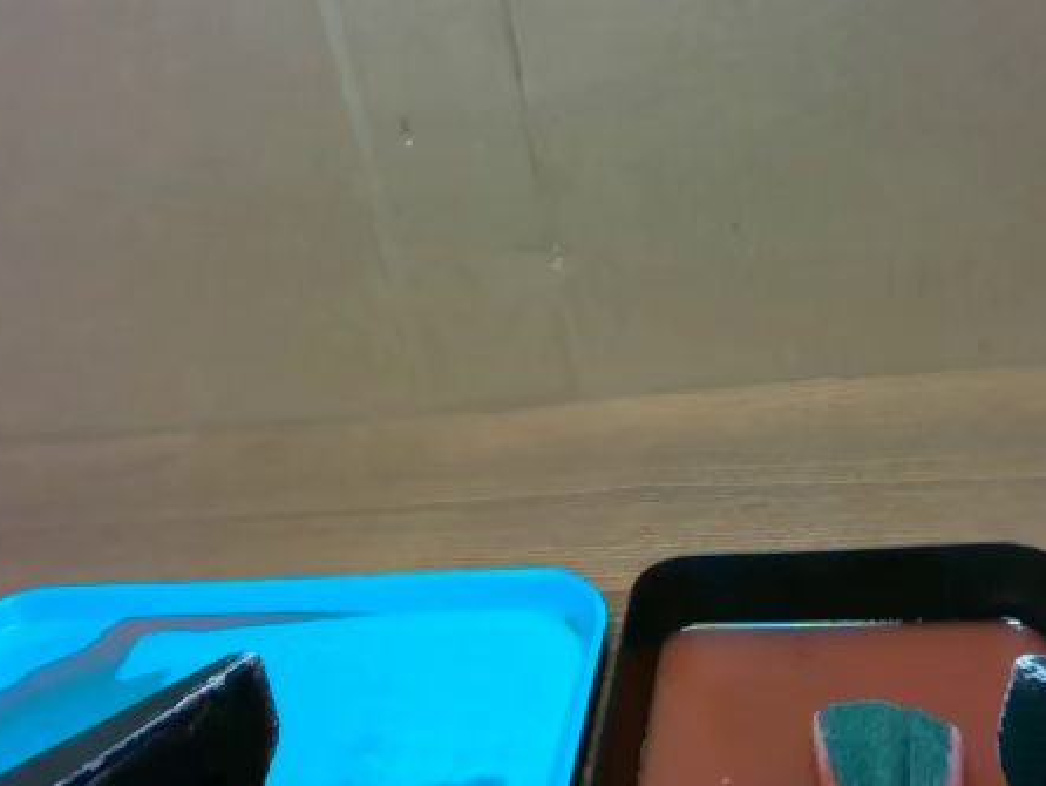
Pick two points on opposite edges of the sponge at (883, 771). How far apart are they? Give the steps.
Actual span: about 4.8 cm
Edges: (819, 771), (962, 771)
Apparent span = 962 - 819 = 143 px
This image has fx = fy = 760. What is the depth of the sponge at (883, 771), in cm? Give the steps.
Depth = focal length * actual span / apparent span = 760 * 4.8 / 143 = 25.5 cm
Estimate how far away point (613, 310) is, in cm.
63.0
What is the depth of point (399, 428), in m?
0.666
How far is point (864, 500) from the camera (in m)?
0.457
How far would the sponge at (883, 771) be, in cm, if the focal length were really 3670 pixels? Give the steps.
Depth = focal length * actual span / apparent span = 3670 * 4.8 / 143 = 123.2 cm
